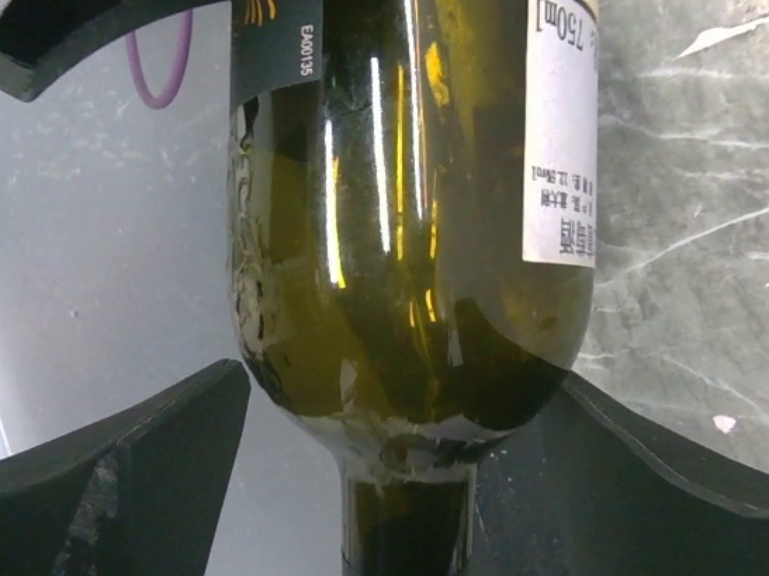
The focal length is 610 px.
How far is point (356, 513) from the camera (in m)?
0.123
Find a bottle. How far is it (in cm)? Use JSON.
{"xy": [415, 68], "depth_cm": 9.6}
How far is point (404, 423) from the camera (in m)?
0.104
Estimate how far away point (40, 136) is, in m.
0.472
